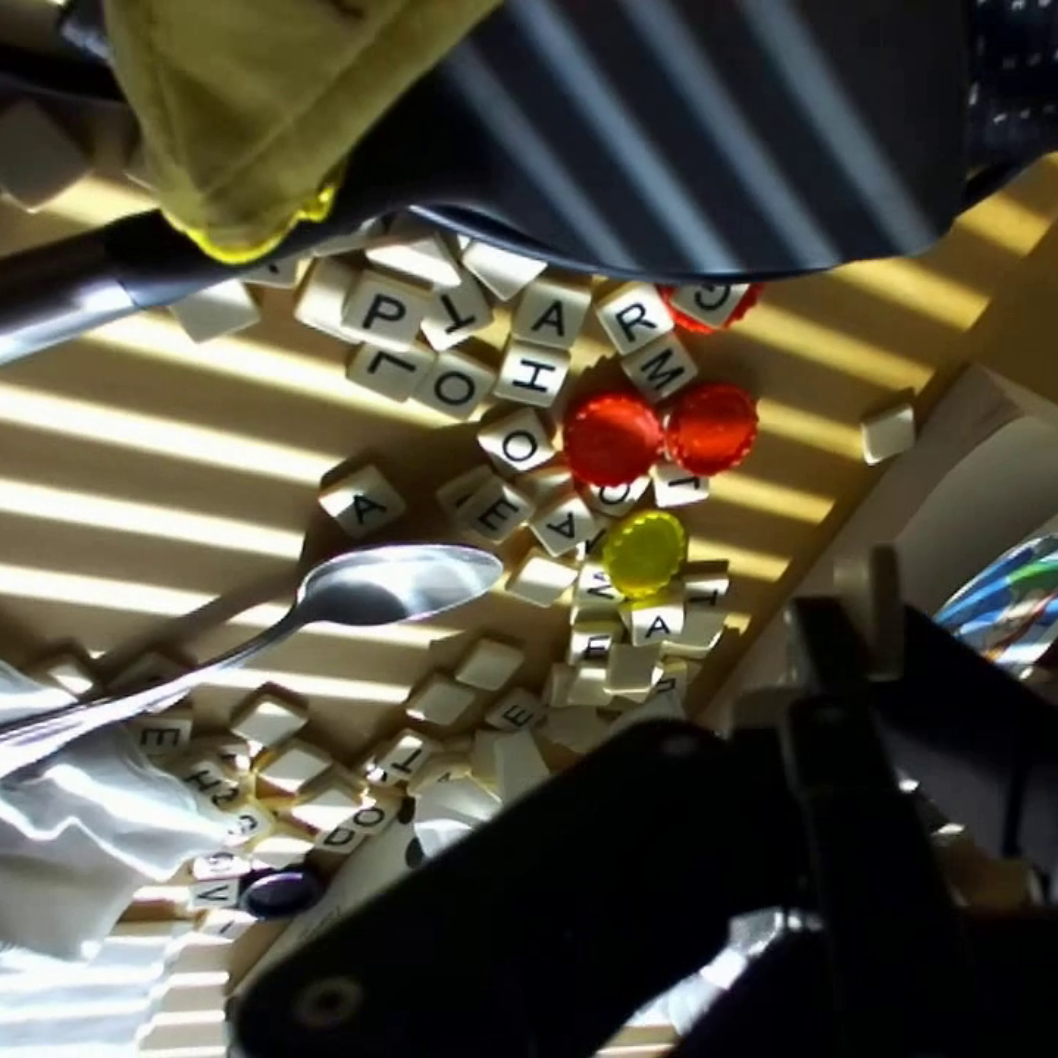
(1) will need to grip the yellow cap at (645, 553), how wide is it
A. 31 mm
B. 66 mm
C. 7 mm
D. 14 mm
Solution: A. 31 mm
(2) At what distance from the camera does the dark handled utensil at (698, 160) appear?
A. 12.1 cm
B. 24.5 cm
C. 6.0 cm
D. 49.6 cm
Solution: B. 24.5 cm
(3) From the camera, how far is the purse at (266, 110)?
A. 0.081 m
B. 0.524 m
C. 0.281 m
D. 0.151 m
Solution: D. 0.151 m
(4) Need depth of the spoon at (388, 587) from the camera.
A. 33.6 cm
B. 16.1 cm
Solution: A. 33.6 cm
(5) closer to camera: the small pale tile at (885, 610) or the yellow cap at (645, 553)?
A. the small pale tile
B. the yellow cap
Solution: A. the small pale tile
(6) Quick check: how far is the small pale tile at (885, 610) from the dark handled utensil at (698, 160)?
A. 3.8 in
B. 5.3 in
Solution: B. 5.3 in
